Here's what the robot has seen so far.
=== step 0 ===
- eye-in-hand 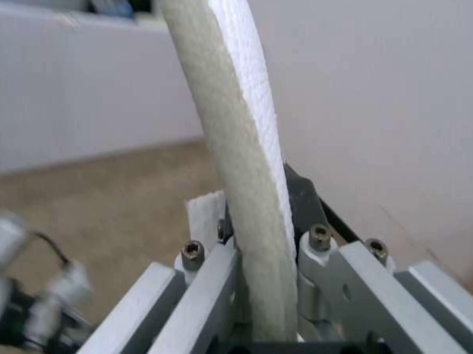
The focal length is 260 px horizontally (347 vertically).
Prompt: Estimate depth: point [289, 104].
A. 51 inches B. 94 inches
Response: A.

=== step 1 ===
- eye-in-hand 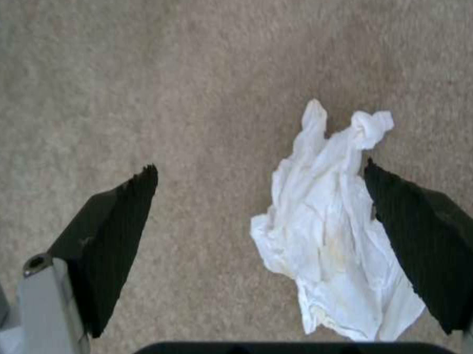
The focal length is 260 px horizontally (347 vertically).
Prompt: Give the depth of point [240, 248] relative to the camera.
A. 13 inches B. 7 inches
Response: B.

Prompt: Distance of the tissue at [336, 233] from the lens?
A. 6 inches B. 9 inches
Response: A.

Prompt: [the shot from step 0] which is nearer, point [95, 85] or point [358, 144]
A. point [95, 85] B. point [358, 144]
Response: A.

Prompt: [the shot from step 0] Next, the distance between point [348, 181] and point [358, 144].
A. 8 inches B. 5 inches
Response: B.

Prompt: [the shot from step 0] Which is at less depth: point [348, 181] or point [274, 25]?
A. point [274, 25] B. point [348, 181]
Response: B.

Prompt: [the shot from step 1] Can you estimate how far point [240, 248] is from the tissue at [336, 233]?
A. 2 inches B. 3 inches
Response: B.

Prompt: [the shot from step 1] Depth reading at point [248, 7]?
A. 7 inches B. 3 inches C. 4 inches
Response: A.

